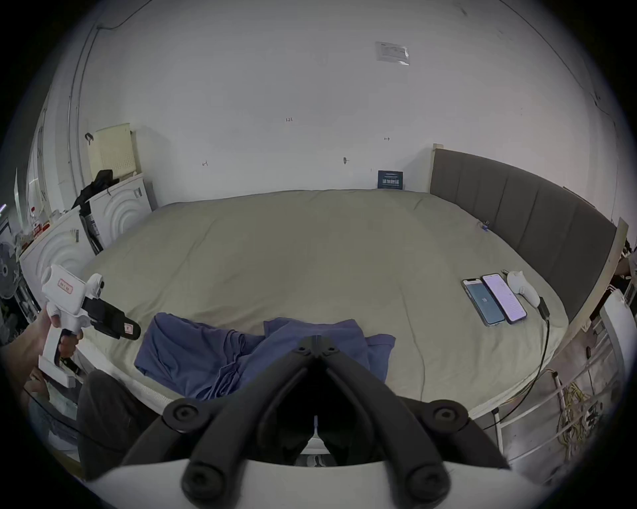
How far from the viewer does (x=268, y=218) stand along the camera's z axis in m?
0.744

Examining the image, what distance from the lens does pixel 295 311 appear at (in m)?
0.349

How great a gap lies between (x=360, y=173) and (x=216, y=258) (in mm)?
1003

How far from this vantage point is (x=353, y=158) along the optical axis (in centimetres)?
107.8

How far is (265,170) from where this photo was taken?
1124 mm

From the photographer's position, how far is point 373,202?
33.93 inches

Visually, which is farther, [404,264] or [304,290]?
[404,264]

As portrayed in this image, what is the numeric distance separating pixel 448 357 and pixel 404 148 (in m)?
1.206

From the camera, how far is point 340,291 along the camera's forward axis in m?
0.389

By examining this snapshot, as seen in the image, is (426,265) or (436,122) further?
(436,122)

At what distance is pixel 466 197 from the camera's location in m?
0.685

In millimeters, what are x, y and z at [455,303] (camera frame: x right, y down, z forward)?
(300, 106, 335)

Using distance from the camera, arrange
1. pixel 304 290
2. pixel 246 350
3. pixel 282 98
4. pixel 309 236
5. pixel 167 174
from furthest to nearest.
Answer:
pixel 167 174 → pixel 282 98 → pixel 309 236 → pixel 304 290 → pixel 246 350

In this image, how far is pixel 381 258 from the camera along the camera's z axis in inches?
18.79

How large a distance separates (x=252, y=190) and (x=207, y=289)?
974 mm

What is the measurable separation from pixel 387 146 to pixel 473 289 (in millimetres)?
1022

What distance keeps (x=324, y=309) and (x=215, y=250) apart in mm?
407

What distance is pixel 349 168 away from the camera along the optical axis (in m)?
1.115

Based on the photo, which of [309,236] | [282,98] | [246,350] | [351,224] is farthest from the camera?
[282,98]

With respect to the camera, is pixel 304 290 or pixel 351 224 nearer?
pixel 304 290

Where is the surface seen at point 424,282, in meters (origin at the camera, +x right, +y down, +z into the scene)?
(0.247, 0.065, 0.396)

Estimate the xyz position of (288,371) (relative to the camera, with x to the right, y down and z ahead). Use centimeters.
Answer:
(-1.3, 5.0, 7.1)

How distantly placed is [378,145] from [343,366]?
49.47 inches
